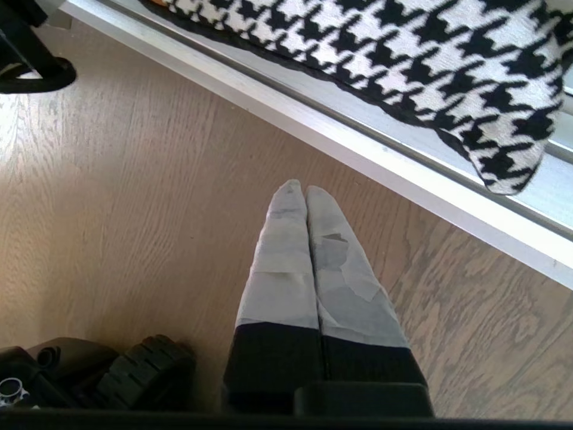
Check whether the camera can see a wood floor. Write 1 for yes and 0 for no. 1
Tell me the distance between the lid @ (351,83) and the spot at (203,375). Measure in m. no lid in this image
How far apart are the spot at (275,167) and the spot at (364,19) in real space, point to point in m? approx. 0.24 m
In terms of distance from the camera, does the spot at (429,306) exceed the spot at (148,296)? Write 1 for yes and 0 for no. 0
